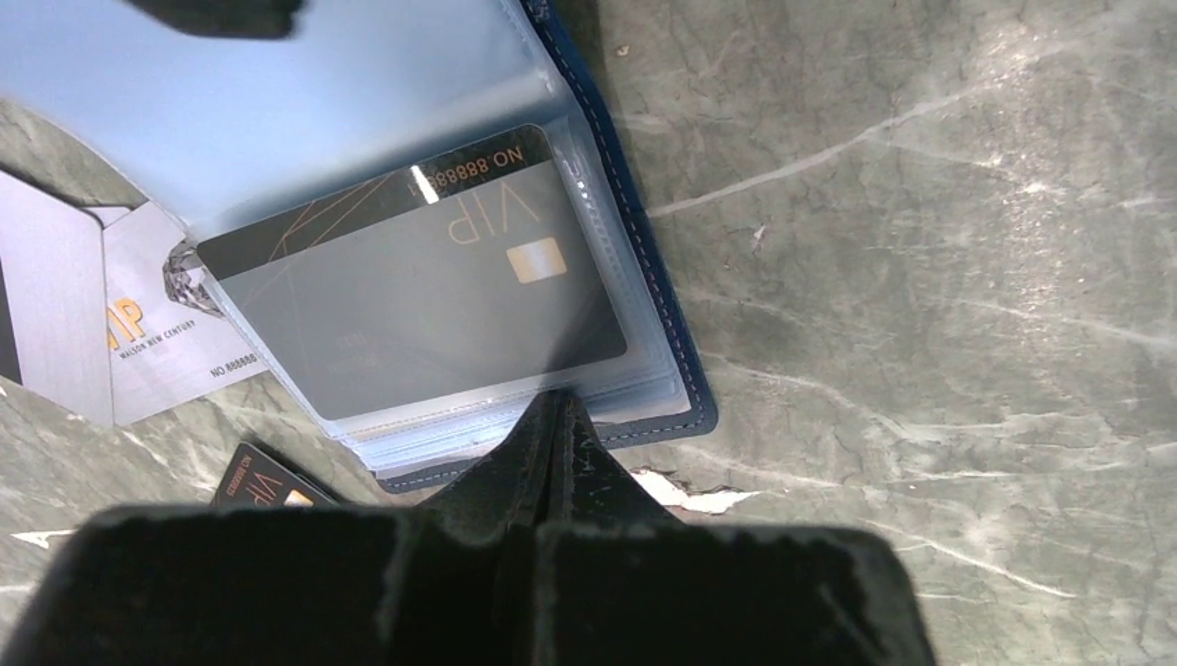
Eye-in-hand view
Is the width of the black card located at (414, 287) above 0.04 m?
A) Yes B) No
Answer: A
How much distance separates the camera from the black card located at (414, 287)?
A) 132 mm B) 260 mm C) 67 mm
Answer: A
